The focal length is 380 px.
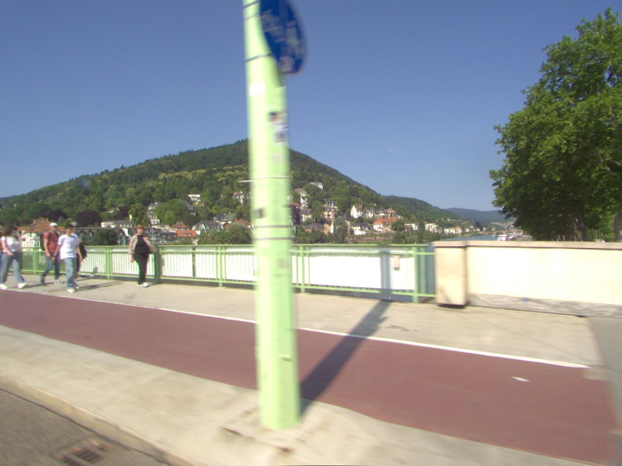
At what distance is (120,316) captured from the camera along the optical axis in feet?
21.2

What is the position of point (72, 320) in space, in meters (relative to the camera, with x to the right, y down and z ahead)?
(-3.84, 1.37, 6.24)

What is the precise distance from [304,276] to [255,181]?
5.71 m

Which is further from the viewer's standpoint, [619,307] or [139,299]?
[139,299]

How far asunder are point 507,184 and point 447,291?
3261 centimetres

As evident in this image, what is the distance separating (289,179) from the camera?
2.78 meters

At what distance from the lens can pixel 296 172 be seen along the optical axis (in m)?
2.77

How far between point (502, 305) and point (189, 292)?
6478mm

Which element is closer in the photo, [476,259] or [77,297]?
[476,259]

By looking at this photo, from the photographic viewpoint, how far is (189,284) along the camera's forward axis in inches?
409

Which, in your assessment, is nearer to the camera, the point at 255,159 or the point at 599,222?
the point at 255,159

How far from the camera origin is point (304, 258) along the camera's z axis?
8413 millimetres

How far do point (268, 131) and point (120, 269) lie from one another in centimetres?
1124

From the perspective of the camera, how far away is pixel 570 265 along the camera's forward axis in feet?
19.4

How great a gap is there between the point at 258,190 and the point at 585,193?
40.1 metres

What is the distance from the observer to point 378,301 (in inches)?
286

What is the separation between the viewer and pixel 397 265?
7.22 metres

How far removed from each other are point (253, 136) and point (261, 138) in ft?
0.24

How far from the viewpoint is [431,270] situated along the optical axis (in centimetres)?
674

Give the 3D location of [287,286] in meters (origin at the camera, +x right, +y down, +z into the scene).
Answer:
(-0.17, 0.37, 2.72)

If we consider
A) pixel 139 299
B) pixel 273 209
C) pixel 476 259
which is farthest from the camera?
pixel 139 299

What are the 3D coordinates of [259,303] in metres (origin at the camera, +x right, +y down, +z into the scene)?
(-0.99, 1.31, 7.35)

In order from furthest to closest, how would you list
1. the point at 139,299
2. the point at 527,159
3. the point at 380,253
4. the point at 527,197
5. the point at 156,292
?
the point at 527,197
the point at 527,159
the point at 156,292
the point at 139,299
the point at 380,253
